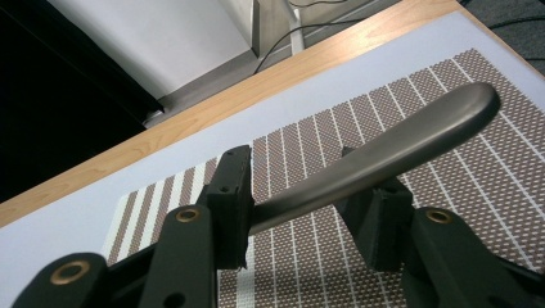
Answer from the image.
When the metal utensil handle at (386, 157) and the spot at (294, 241) are compared by distance to the camera, the closer is the metal utensil handle at (386, 157).
The camera's distance to the spot at (25, 161) is greater than its distance to the striped placemat at (489, 173) by 1125 mm.
The Euclidean distance from the striped placemat at (489, 173) to the metal utensil handle at (386, 157) measures 86 mm.
The depth of the spot at (41, 216) is 339 mm.
Checking the spot at (134, 58) against the spot at (517, 81), the one with less depth is the spot at (517, 81).
The picture puts the spot at (444, 89) at a depth of 158 mm.
Taking depth into account, the spot at (41, 216) and the spot at (517, 81) are 466 mm apart.
